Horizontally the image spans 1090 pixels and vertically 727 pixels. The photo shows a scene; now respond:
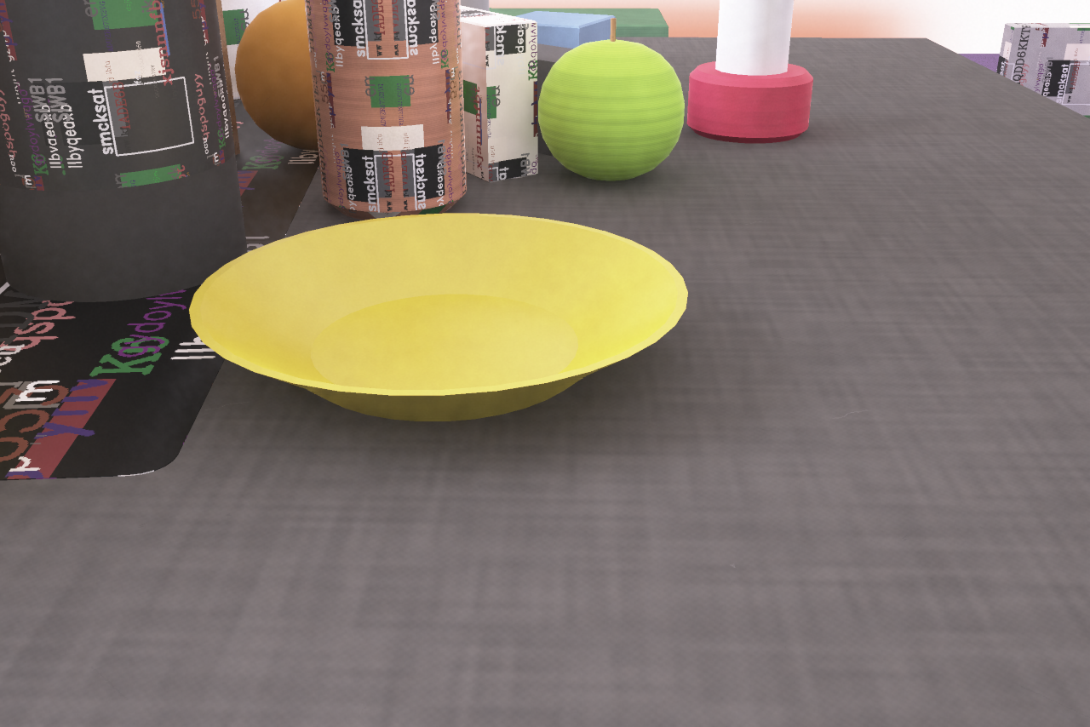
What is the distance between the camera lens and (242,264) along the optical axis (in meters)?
0.34

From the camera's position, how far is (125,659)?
203 millimetres

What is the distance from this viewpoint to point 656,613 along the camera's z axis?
0.21 m

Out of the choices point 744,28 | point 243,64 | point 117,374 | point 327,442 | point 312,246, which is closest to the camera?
point 327,442

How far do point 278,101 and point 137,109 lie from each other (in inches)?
7.16

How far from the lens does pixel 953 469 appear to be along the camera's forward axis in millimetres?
266

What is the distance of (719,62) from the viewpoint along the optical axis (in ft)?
1.92

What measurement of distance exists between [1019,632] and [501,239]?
0.22m

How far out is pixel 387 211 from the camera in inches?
17.52

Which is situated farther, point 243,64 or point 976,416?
point 243,64

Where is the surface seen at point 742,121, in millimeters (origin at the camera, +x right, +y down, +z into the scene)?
(107, -132, 573)

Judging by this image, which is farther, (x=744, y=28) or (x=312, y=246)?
(x=744, y=28)

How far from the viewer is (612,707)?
0.19 meters

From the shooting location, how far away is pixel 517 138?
0.51 m

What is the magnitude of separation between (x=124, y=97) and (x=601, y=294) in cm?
16.9

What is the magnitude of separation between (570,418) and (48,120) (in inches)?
7.84

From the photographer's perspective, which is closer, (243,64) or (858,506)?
(858,506)

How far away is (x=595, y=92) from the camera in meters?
0.47

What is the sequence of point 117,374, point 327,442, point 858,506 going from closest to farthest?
point 858,506 < point 327,442 < point 117,374

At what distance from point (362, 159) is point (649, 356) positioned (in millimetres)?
174

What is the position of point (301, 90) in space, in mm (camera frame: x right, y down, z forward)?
(-120, -135, 520)

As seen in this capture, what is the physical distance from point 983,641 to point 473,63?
0.37 meters

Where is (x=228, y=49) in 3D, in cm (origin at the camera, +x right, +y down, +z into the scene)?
(-20.3, -20.1, 67.4)
